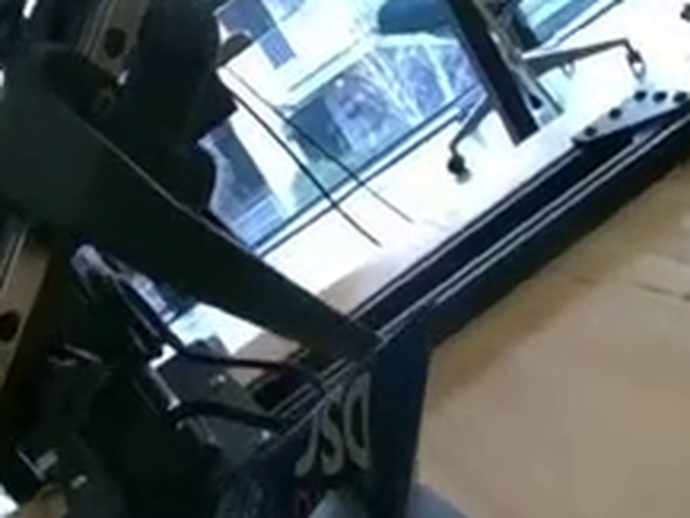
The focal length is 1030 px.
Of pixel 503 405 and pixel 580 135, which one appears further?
pixel 580 135

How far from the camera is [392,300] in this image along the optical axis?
2.019ft

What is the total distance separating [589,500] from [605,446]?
0.099 ft

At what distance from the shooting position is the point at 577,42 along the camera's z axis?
3.539 meters

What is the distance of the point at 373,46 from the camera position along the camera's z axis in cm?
341.2

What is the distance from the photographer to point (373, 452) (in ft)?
0.318

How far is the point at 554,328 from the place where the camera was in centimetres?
52.0

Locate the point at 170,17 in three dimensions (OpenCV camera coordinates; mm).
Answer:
(-37, -50, 216)

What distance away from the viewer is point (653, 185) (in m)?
0.595

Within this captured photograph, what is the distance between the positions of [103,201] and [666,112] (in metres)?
0.504

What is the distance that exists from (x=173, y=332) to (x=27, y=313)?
1.370 ft

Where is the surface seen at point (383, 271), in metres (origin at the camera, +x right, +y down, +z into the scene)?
(0.024, 0.009, 0.674)

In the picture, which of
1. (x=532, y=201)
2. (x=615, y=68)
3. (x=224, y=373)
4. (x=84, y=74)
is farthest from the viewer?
(x=615, y=68)

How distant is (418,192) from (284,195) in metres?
0.446

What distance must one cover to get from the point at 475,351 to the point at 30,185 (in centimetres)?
38.0

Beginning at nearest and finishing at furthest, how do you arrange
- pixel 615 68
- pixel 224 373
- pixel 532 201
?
pixel 224 373 < pixel 532 201 < pixel 615 68

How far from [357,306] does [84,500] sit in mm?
200

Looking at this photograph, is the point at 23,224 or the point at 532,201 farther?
the point at 532,201

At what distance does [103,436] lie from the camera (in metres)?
0.539

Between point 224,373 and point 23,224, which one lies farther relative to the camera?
point 224,373

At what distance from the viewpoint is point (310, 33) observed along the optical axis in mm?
3460

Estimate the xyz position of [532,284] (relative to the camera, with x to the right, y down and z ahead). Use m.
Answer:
(0.102, 0.015, 0.572)

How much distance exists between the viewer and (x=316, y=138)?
3.453 m
